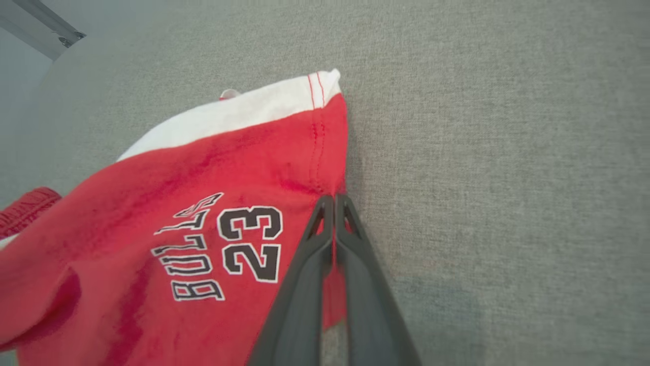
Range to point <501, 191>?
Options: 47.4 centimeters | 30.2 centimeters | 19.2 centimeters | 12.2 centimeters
12.2 centimeters
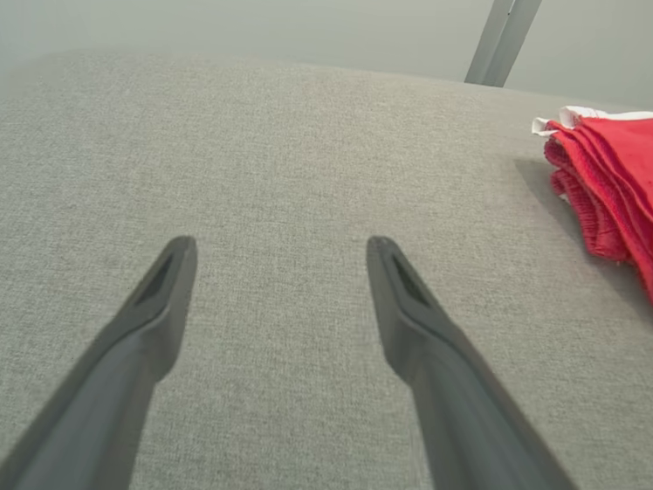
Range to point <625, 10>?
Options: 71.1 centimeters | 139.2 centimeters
71.1 centimeters
